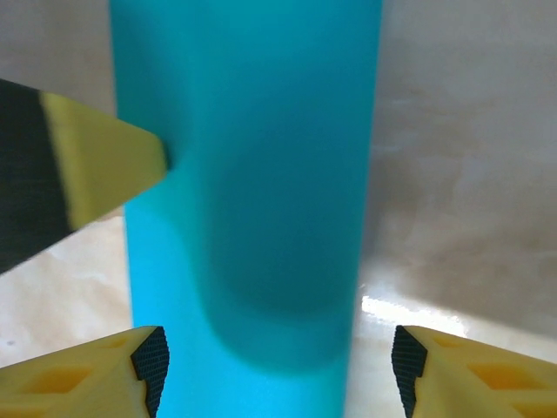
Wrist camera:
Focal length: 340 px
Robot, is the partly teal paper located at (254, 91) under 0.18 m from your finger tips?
yes
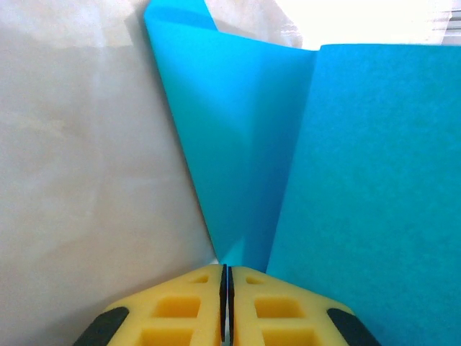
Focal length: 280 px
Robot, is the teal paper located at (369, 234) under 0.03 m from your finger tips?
no
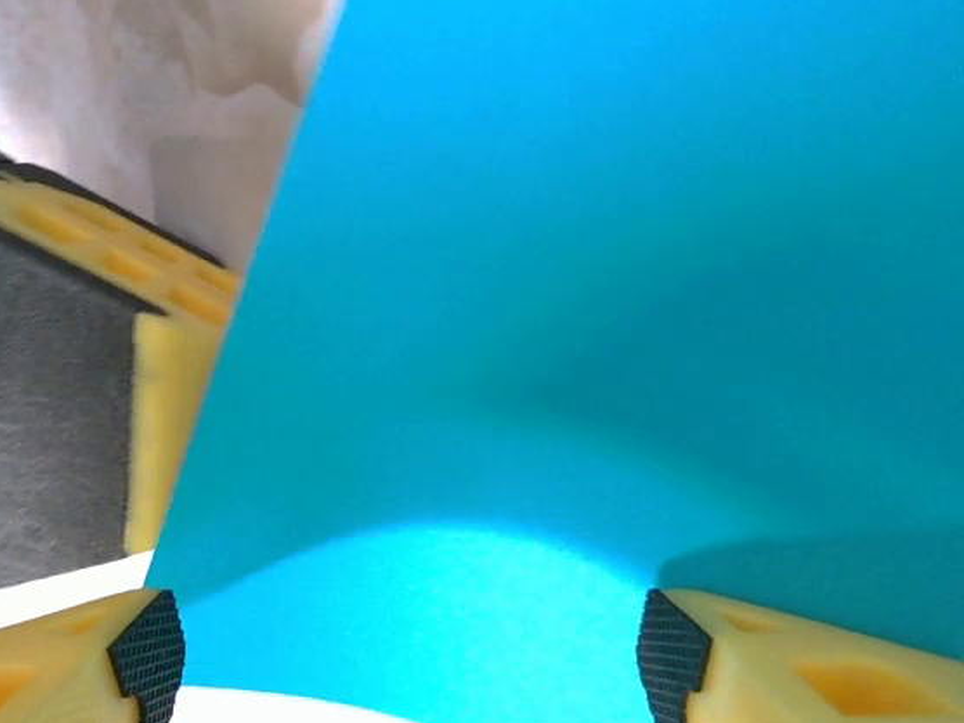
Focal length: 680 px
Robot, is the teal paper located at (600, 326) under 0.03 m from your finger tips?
no
